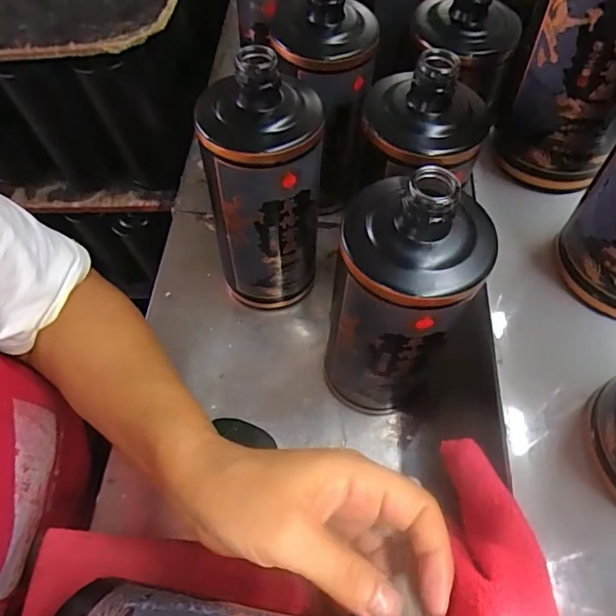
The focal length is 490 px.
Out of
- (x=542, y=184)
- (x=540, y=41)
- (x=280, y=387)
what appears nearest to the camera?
(x=540, y=41)

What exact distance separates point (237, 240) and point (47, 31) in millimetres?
296

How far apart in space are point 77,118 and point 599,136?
1.745ft

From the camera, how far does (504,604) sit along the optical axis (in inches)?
7.35

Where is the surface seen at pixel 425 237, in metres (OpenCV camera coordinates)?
(0.057, -0.034, 0.235)

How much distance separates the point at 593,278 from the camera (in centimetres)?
26.8

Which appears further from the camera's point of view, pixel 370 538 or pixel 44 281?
pixel 44 281

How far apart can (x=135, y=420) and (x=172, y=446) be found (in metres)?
0.03

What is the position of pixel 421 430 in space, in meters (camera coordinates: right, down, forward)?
(0.085, 0.092, 0.368)

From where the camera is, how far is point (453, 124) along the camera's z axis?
29.1 centimetres

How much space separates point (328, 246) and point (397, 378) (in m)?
0.18

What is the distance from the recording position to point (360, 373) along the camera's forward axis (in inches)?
12.44

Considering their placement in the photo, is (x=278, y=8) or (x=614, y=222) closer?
(x=614, y=222)

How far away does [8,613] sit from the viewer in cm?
33.1

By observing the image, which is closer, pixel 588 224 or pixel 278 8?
pixel 588 224

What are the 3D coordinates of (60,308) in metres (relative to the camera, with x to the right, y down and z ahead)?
(-0.162, 0.000, 0.321)

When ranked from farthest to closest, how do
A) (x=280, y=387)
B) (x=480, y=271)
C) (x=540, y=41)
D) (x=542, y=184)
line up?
1. (x=280, y=387)
2. (x=542, y=184)
3. (x=540, y=41)
4. (x=480, y=271)

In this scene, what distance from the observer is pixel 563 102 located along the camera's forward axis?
27.3 centimetres

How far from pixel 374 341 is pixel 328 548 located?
11.3 centimetres

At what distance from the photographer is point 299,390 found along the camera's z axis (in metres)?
0.38

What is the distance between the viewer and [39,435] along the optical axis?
0.31 m

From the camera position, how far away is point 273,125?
288mm

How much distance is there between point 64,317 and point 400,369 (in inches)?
8.60
